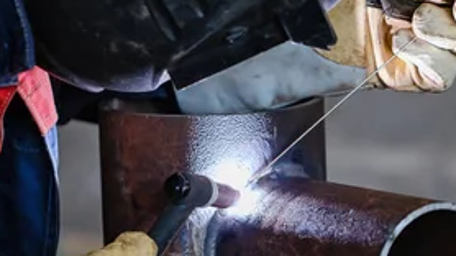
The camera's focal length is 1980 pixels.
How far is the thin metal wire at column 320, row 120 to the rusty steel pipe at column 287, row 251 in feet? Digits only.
0.5
